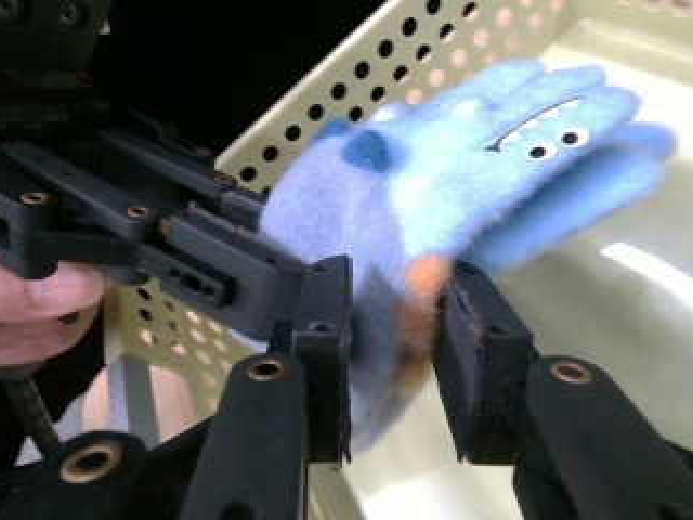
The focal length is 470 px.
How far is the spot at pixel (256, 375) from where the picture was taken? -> It's 0.065 m away.
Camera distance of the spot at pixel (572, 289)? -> Depth: 0.192 m.
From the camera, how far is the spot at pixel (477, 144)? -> 0.096 m.
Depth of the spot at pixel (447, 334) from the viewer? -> Depth: 0.087 m.
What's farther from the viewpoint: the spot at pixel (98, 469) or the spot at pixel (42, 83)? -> The spot at pixel (42, 83) is further.
